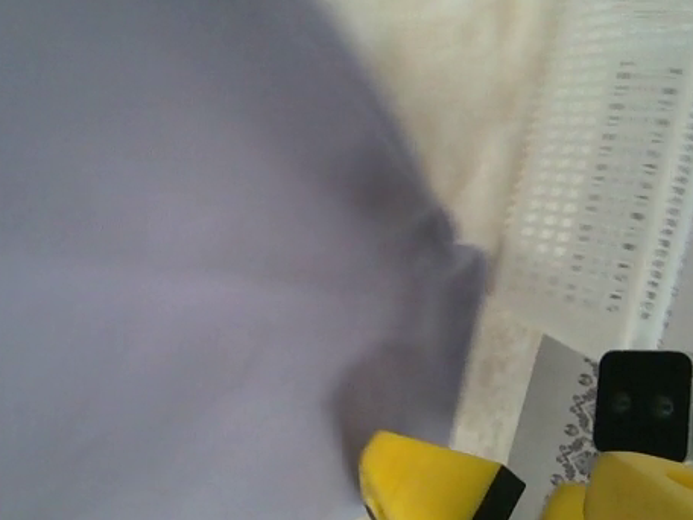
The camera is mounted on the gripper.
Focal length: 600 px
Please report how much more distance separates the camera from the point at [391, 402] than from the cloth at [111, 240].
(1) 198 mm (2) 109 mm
(1) 198 mm
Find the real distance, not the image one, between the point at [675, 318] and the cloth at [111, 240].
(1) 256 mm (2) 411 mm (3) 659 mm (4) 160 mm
(3) 659 mm
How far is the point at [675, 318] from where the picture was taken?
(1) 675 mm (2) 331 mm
(1) 675 mm
